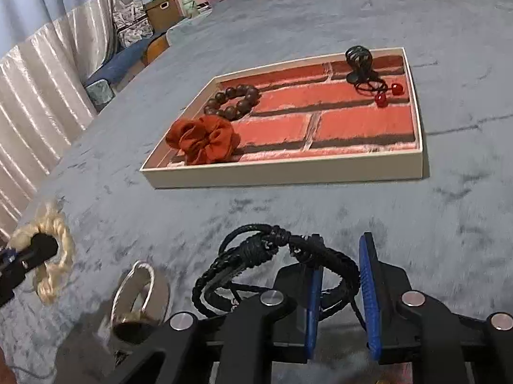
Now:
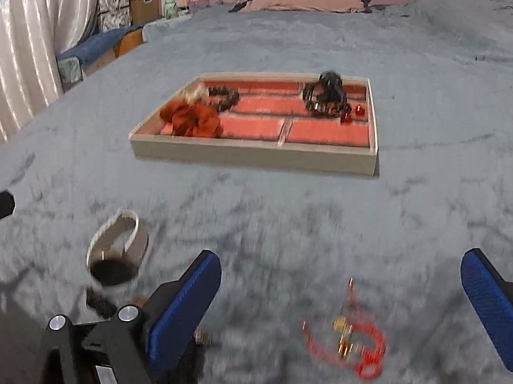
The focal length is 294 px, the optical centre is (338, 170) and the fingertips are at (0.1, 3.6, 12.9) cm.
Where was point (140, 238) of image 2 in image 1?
[158, 292]
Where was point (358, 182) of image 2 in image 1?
[403, 188]
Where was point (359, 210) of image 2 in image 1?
[407, 229]
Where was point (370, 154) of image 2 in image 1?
[414, 151]
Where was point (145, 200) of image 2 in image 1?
[165, 241]
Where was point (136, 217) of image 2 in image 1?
[151, 268]
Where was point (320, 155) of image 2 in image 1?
[354, 159]
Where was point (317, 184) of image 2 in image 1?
[354, 198]
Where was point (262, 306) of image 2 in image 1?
[292, 369]
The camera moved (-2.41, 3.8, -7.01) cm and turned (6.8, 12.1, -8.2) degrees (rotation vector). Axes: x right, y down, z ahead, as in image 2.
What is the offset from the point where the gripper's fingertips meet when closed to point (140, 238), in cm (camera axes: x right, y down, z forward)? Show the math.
Match in image 1: (158, 292)
Lens distortion: too large to triangulate
Depth ≈ 22.1 cm
Right of the camera ≈ -18.2 cm
Down from the camera ≈ 6.2 cm
Offset = (right, down, depth) - fingertips = (-18.2, 6.2, 22.1) - (0.1, 3.6, 12.9) = (-18.3, 2.6, 9.2) cm
Would closing now pinch that exact spot? no
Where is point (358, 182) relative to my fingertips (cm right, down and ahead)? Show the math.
Match in image 1: (403, 188)
Lens distortion: small
With the camera's turn undone = (403, 188) rotated by (-6.8, -12.1, 8.2) degrees = (335, 227)
Shift in y = 227 - 182 = 45 px
Pixels from centre = 227 - 170 = 57 px
Depth = (focal length · move down - pixels from centre · move ahead) / shift = (294 · 3.8 - 57 · (-7.01)) / 45 = (1117.2 - (-399.57)) / 45 = 1516.77 / 45 = 33.7 cm
Right of the camera = (x - centre x) · depth / focal length = (358 - 338) · 33.7 / 294 = 2.3 cm
Down from the camera = (y - centre y) · depth / focal length = (182 - 170) · 33.7 / 294 = 1.4 cm
Offset = (right, down, depth) - fingertips = (2.3, 1.4, 33.7) - (0.1, 3.6, 12.9) = (2.2, -2.2, 20.8) cm
Would closing now pinch that exact spot? no
